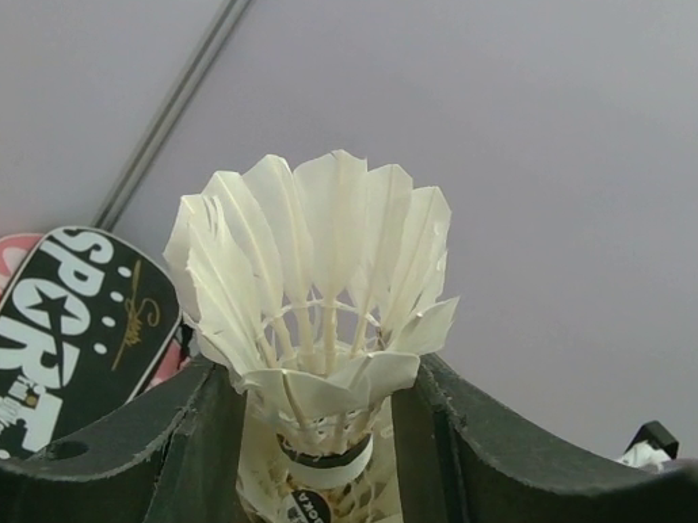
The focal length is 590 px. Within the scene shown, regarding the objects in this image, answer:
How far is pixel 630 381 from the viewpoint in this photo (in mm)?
812

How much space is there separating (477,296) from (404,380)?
29.97 inches

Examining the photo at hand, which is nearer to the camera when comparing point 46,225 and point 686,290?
point 686,290

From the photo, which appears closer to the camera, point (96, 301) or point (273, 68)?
point (96, 301)

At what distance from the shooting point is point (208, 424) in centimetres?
9.3

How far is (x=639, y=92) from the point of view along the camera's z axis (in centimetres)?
76.0

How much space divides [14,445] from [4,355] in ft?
0.399

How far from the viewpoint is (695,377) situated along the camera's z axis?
31.07 inches

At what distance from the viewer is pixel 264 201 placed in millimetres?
131

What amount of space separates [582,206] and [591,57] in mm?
192

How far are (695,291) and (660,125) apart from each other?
0.722 feet

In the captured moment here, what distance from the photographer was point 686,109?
74.8 cm

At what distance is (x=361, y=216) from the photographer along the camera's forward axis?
0.430ft

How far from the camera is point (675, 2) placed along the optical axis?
735mm

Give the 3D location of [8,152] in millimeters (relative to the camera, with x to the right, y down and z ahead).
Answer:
(-437, -140, 730)

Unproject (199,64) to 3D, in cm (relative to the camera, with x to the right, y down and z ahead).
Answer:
(-23.9, -31.4, 92.4)

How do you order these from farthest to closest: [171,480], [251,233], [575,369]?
[575,369]
[251,233]
[171,480]

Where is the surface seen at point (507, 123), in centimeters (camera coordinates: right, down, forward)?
(21.5, -18.8, 81.0)

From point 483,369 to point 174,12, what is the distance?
26.60 inches

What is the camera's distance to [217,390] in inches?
4.00

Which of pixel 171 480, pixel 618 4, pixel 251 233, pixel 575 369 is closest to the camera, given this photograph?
pixel 171 480

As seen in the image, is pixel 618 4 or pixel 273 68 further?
pixel 273 68

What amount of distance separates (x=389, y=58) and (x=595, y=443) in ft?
2.037
